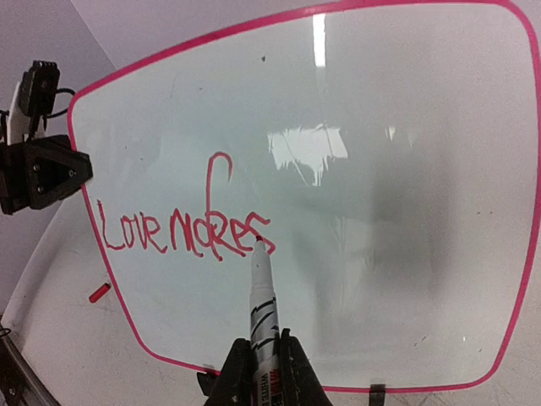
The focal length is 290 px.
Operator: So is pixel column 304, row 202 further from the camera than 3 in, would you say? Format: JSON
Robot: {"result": true}
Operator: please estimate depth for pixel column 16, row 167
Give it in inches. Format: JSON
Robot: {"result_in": 7.9}
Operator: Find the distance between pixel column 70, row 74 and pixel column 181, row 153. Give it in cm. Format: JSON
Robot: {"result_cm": 74.3}
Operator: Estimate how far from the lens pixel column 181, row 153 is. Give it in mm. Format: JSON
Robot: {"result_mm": 187}
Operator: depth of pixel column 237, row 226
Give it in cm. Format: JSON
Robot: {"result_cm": 19.0}
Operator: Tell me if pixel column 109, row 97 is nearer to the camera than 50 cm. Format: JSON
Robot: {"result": true}
